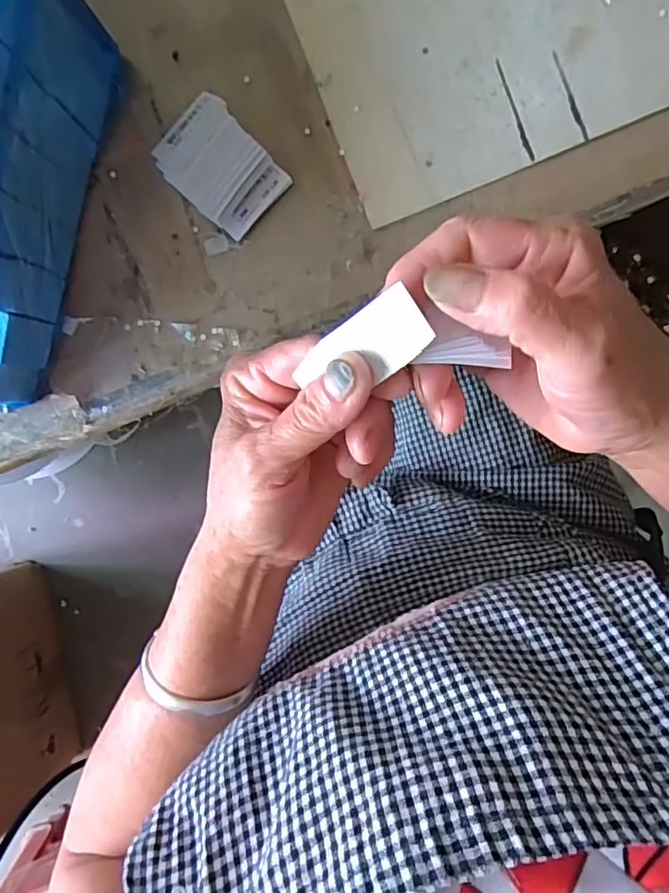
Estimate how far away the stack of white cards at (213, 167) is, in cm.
26.8
